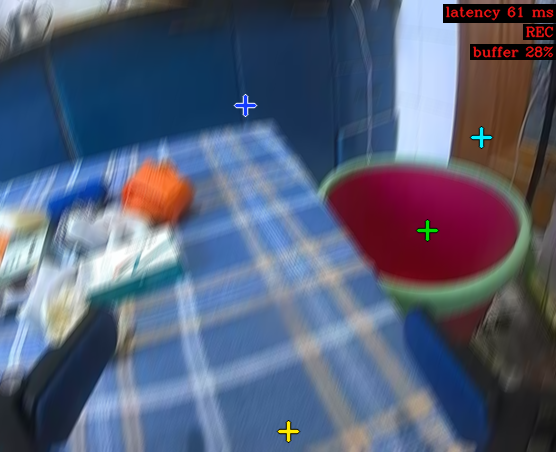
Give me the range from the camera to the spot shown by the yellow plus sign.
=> 6.1 inches.
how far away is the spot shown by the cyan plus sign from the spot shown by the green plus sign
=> 33.8 inches.
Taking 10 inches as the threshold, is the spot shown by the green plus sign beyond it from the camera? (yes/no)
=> Yes.
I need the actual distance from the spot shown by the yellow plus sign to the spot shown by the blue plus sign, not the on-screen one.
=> 34.3 inches.
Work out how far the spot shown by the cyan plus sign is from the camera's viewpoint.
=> 41.8 inches.
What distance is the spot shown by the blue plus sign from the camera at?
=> 35.4 inches.
